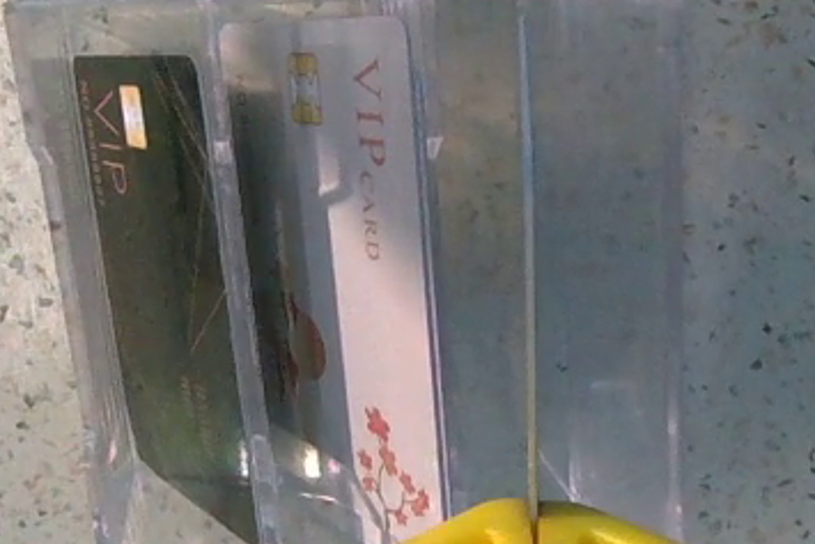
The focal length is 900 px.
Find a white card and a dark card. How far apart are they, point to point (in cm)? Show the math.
White card: pixel (373, 276), depth ≈ 13.8 cm
Dark card: pixel (154, 276), depth ≈ 15.7 cm
Gap in the image plane ≈ 4.1 cm
Depth gap = 15.7 − 13.8 = 1.9 cm
Straight-line distance = √(gap in the image plane² + depth gap²) = √(4.1² + 1.9²) = 4.5 cm
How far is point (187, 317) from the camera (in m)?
0.154
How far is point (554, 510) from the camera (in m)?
0.087
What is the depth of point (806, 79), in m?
0.181
